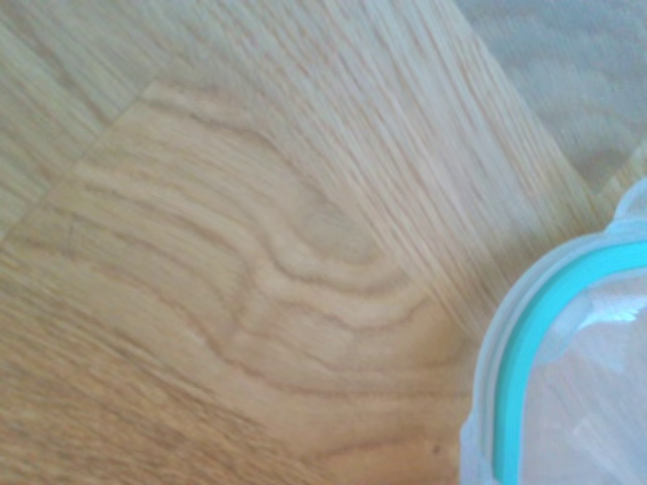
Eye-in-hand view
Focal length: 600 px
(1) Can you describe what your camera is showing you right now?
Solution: I see a light brown wooden surface with planks laid at angles and wavy grain running through them. At the lower right, part of a clear plastic lid with a turquoise band is in view. The picture is a bit blurry.
(2) How far is it from pixel <241, 31> over to pixel <447, 391>? (in inches) Round it. Just the number.
Solution: 4
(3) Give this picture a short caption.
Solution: Plastic lid on patterned wood
(4) Estimate the camera's range to the lid @ <566, 375>. (in inches) Round it. Just the number.
Solution: 7
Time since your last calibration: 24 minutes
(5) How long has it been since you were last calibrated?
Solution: It has been 24 minutes since my last calibration.
(6) Taking depth into account, what's the distance between pixel <20, 357> and the lid @ <566, 375>? (in inches) Round it. Just the number.
Solution: 5
(7) At what distance from the camera does pixel <20, 357> appear? (in inches) Round it. Just the number.
Solution: 5
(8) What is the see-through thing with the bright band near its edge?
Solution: It looks like a plastic food container lid.
